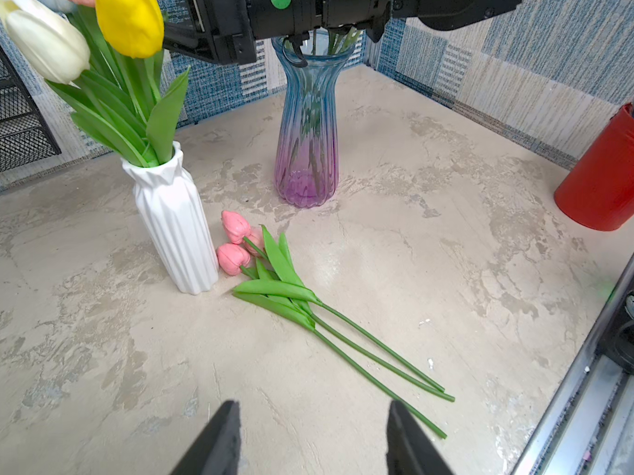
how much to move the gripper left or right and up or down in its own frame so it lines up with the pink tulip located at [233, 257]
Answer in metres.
Left 0.107 metres, then down 0.112 metres.
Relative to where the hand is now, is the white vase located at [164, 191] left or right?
Left.
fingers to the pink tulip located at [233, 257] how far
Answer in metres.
~0.327 metres.
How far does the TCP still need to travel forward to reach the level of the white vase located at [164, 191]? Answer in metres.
~0.211 metres.
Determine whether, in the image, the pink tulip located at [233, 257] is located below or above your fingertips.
Above.
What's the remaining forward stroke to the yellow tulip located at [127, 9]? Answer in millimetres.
~125 millimetres.
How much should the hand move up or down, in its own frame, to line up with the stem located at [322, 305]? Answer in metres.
Down 0.151 metres.
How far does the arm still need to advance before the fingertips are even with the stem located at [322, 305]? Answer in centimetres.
~24.4 centimetres.
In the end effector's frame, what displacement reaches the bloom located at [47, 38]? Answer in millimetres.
Left 145 millimetres, then up 103 millimetres, then forward 134 millimetres.
